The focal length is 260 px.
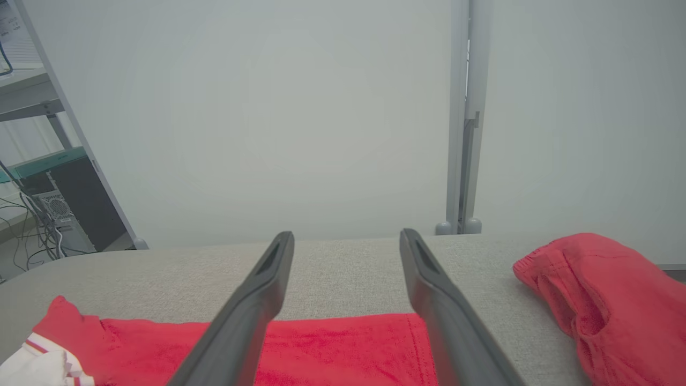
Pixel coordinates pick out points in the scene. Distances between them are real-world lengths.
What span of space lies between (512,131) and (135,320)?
722 mm

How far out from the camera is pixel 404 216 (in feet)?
2.270

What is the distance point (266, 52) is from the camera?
0.555m

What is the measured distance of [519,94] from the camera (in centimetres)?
53.3

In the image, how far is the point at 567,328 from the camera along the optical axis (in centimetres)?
22.1

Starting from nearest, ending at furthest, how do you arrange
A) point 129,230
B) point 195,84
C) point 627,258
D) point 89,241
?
point 627,258, point 195,84, point 129,230, point 89,241

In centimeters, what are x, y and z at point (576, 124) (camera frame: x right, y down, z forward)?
(49.2, -19.4, 54.1)

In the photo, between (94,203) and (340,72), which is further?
(94,203)

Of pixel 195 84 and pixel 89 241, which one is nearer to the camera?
pixel 195 84

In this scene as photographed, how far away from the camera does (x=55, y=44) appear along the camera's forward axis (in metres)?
0.590

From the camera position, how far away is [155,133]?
2.196 ft

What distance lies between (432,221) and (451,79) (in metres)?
0.334

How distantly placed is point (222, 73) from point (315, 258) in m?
0.490

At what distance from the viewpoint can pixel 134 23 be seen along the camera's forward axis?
553 millimetres

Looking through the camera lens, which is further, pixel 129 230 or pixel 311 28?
pixel 129 230

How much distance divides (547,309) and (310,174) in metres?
0.542

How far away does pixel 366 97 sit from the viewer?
0.573 metres

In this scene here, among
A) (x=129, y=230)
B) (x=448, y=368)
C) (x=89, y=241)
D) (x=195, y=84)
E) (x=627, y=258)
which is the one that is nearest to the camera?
(x=448, y=368)

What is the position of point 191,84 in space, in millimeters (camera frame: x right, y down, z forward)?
(-353, -305, 603)

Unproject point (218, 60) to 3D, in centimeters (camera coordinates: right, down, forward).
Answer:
(-27.6, -34.3, 57.2)

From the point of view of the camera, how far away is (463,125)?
57.9 centimetres

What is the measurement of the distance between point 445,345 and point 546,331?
236mm

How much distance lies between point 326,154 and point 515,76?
425mm
